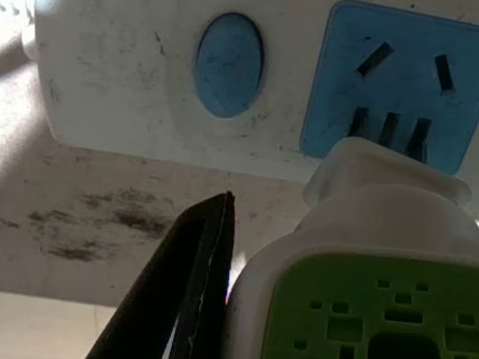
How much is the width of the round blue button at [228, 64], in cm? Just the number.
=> 1.4
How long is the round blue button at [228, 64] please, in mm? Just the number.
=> 21
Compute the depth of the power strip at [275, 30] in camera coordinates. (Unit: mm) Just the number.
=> 137
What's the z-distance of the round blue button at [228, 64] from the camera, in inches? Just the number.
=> 5.5
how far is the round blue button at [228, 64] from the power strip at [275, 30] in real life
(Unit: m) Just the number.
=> 0.011
